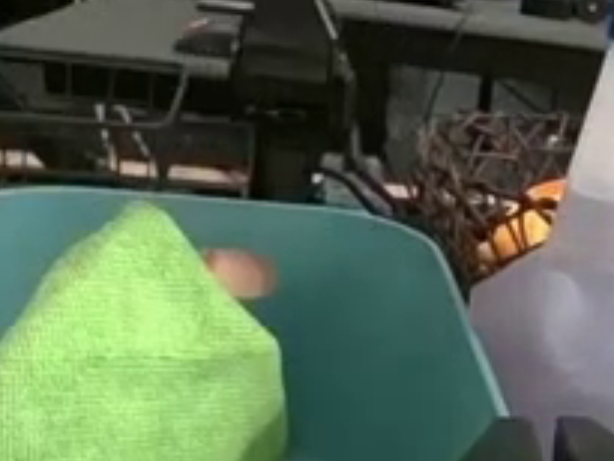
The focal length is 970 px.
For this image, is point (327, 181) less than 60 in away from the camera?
yep

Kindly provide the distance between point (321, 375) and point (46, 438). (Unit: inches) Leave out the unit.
6.9

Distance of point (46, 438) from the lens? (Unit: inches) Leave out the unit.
10.1

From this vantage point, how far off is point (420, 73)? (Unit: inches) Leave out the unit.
45.4

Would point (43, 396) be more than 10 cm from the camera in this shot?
yep

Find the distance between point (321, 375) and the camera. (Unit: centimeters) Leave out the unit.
41.5

